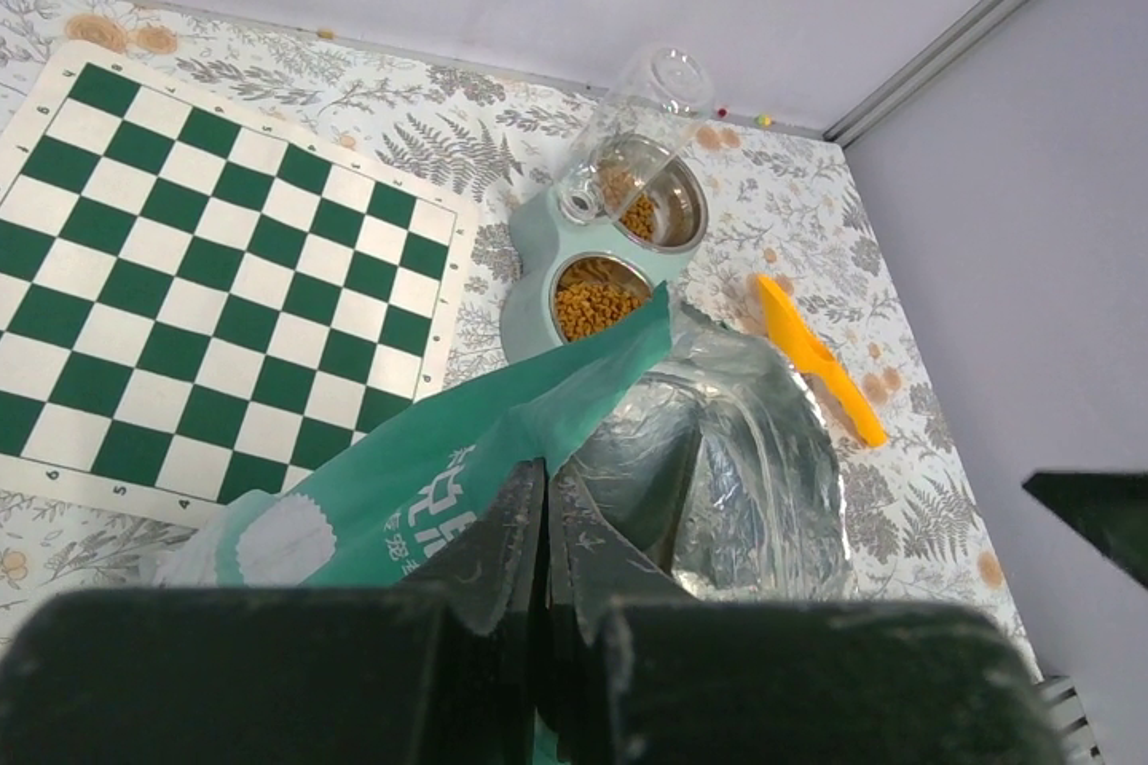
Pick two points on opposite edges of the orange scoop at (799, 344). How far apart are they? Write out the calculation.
Real span ~ 21.6 cm
Edges: (756, 288), (877, 445)
Span in pixels = sqrt((877 - 756)**2 + (445 - 288)**2) = 198 px
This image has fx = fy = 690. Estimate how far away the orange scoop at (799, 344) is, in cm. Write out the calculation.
Distance = focal length * real span / span in pixels = 690 * 21.6 / 198 = 75.3 cm
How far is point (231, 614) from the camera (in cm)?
3.3
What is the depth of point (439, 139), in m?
0.635
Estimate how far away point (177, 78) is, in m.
0.538
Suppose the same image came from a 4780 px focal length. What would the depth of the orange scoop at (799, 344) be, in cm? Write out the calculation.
Distance = focal length * real span / span in pixels = 4780 * 21.6 / 198 = 521.5 cm
